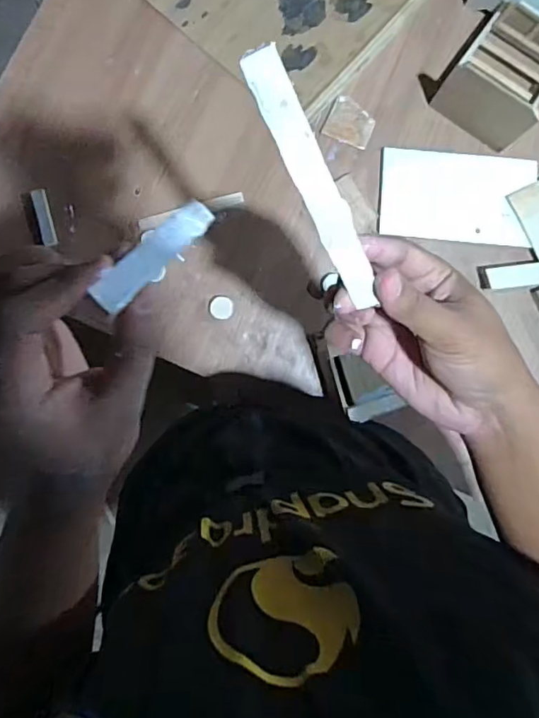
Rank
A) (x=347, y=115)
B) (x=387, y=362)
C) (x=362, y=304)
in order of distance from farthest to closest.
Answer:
(x=347, y=115) → (x=387, y=362) → (x=362, y=304)

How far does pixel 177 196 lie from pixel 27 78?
10.86 inches

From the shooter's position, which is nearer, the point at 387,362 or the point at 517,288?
the point at 387,362

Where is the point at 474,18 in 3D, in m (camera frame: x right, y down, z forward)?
(0.299, -0.490, 0.666)

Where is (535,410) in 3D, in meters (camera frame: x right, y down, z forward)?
(0.155, 0.025, 0.324)

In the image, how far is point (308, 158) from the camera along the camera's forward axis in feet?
0.760

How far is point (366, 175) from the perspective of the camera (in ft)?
2.266

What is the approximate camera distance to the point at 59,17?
0.660 meters

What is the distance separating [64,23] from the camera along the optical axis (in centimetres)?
66.3

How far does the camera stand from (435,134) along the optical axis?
2.248 feet

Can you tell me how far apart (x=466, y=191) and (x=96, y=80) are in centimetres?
54.0

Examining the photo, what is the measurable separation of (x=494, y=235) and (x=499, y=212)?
0.107 feet

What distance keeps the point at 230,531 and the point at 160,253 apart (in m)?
0.211

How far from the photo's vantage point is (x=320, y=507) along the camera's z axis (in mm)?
387

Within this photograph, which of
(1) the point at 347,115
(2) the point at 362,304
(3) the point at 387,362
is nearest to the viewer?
(2) the point at 362,304

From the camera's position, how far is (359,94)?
26.62 inches

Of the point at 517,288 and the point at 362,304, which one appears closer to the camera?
the point at 362,304

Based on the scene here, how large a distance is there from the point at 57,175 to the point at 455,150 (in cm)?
55.2

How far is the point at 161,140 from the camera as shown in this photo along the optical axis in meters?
0.684

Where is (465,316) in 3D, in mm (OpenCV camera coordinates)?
(110, -27, 301)

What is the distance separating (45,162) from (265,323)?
37.4cm

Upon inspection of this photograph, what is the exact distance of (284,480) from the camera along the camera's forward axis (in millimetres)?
436
